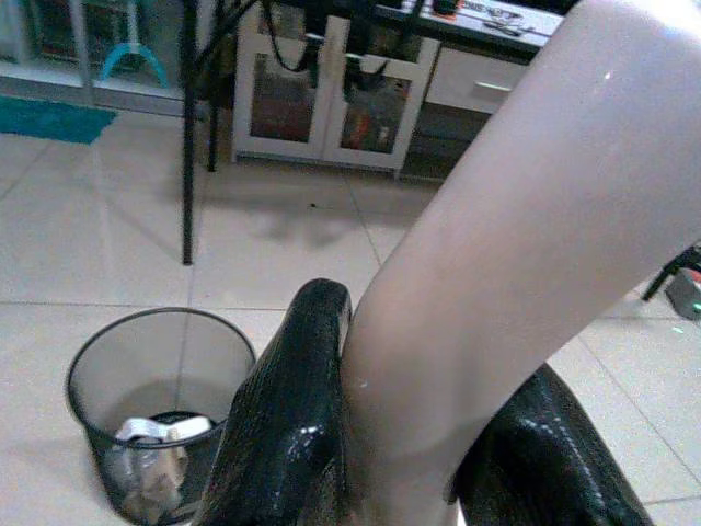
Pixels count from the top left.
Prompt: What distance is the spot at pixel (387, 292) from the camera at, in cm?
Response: Somewhere near 6.1 centimeters.

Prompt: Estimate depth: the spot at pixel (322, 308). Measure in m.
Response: The spot at pixel (322, 308) sits about 0.066 meters away.

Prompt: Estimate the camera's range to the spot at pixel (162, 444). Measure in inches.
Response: Its depth is about 22.4 inches.

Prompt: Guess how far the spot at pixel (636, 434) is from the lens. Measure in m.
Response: That's 0.921 meters.

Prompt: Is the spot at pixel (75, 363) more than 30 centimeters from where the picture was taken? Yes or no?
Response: Yes

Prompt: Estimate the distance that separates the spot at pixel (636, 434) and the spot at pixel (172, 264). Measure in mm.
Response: Somewhere around 1096 millimeters.

